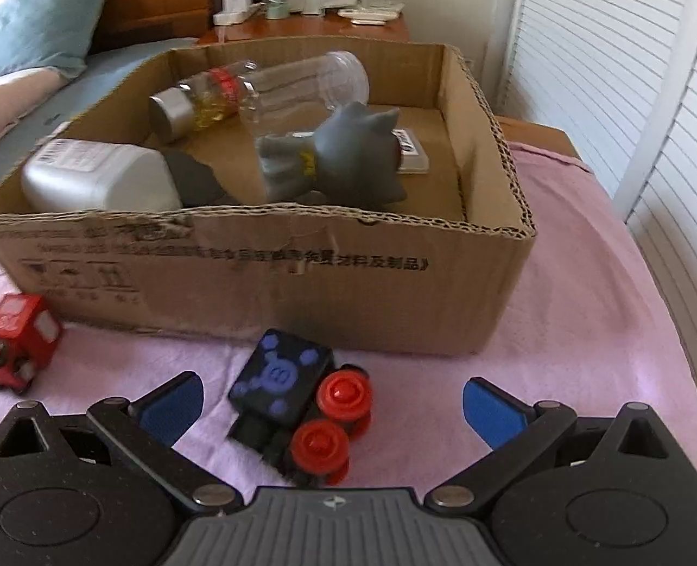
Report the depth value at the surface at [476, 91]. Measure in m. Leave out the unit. 0.205
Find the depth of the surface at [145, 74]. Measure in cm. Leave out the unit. 26.5
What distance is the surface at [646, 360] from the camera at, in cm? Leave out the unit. 17.3
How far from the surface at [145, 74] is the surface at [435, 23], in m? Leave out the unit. 1.028
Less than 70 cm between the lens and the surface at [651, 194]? yes
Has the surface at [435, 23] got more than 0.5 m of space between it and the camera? yes
